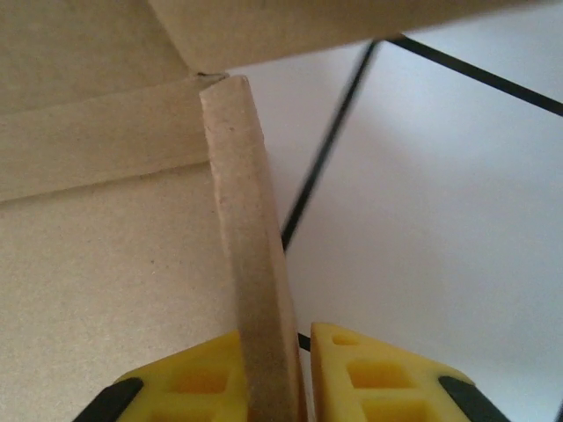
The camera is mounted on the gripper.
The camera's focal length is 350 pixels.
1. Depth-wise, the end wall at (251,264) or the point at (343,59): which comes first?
The end wall at (251,264) is in front.
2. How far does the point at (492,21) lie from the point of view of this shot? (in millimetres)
110 millimetres or so.
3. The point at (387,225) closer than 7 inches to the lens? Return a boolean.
true
